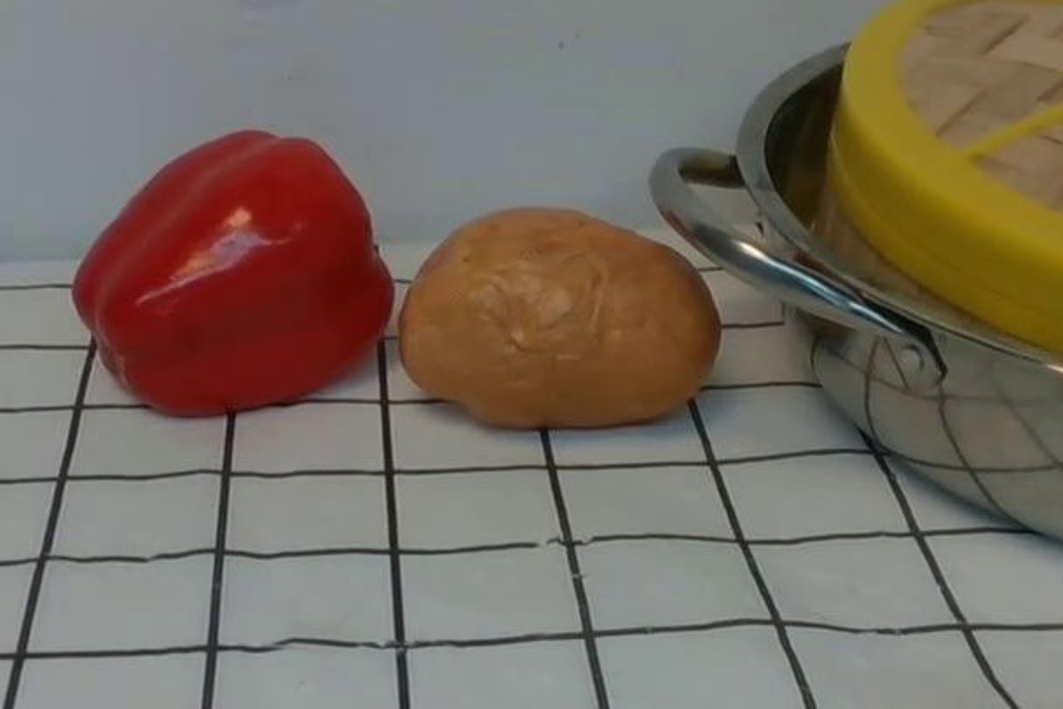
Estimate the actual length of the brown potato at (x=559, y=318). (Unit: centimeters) 9.2 cm
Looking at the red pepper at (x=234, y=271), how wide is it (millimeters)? 89 mm
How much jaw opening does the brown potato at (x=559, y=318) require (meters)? 0.062 m
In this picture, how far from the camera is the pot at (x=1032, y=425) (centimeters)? 39.9 cm
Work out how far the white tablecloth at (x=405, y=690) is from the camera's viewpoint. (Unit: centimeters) 37.8 cm
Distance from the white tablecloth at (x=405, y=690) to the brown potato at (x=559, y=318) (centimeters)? 11.9 cm
